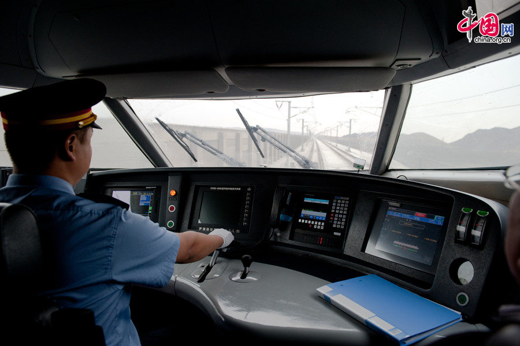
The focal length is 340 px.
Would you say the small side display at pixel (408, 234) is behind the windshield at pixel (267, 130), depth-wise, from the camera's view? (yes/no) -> no
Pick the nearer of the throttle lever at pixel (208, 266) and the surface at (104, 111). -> The throttle lever at pixel (208, 266), it seems.
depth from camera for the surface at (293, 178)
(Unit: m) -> Estimated at 1.440 meters.
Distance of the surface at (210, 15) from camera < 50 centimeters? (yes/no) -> no
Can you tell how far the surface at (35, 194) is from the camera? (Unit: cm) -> 76.4 centimeters from the camera.
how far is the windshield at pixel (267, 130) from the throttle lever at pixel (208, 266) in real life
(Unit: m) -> Roughly 0.810 meters in a straight line.
